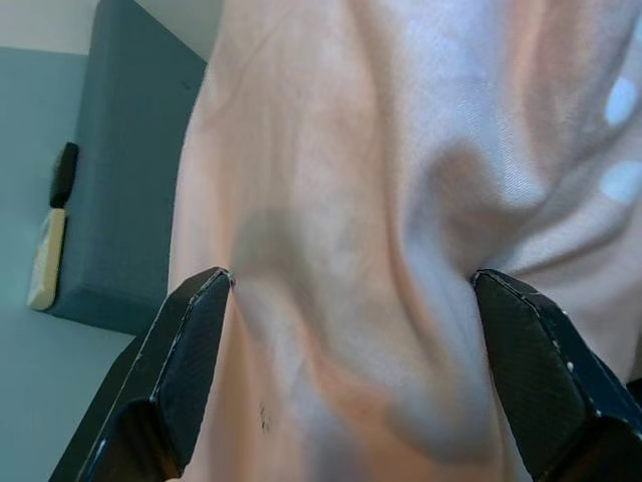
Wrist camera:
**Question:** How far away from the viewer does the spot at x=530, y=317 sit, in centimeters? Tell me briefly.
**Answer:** From the viewpoint of this photo, the spot at x=530, y=317 is 8.0 centimeters away.

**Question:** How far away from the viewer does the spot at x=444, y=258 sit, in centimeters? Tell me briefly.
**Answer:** From the viewpoint of this photo, the spot at x=444, y=258 is 8.9 centimeters away.

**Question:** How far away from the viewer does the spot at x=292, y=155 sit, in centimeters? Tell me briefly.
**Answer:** From the viewpoint of this photo, the spot at x=292, y=155 is 9.5 centimeters away.

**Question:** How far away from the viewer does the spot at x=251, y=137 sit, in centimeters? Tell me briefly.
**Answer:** From the viewpoint of this photo, the spot at x=251, y=137 is 11.6 centimeters away.

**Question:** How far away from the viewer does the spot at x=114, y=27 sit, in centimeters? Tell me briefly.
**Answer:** From the viewpoint of this photo, the spot at x=114, y=27 is 86.0 centimeters away.

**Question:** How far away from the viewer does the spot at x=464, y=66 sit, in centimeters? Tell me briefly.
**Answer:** From the viewpoint of this photo, the spot at x=464, y=66 is 8.5 centimeters away.

